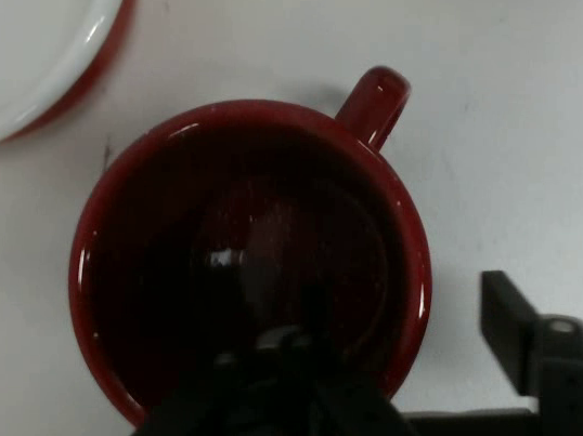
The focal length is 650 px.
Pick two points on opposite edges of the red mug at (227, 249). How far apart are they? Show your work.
Actual span ≈ 10.0 cm
Endpoints: (70, 268), (423, 227)
Span in the image = √((423 - 70)² + (268 - 227)²) = 355 px
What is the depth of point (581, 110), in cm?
24.6
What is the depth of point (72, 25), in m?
0.265
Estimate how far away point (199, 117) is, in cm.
18.7
